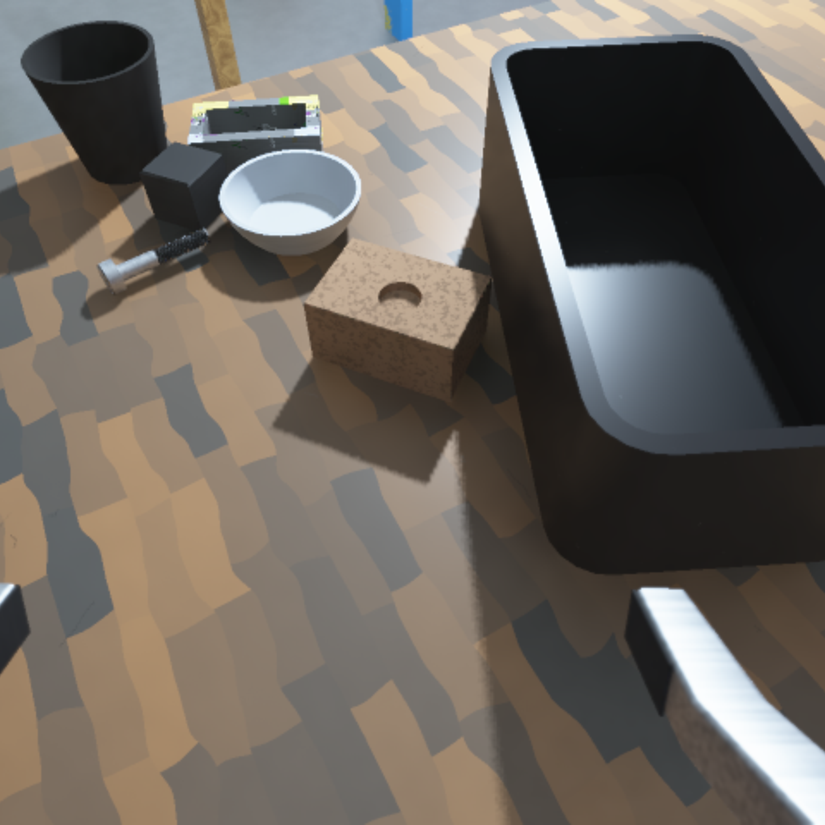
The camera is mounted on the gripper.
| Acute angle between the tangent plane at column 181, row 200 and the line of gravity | 0 degrees |
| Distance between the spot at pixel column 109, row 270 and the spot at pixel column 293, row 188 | 5.2 inches |
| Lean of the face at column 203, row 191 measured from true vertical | 0 degrees |
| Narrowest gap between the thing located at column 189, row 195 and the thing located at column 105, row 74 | 1.0 inches |
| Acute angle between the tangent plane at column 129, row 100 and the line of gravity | 9 degrees |
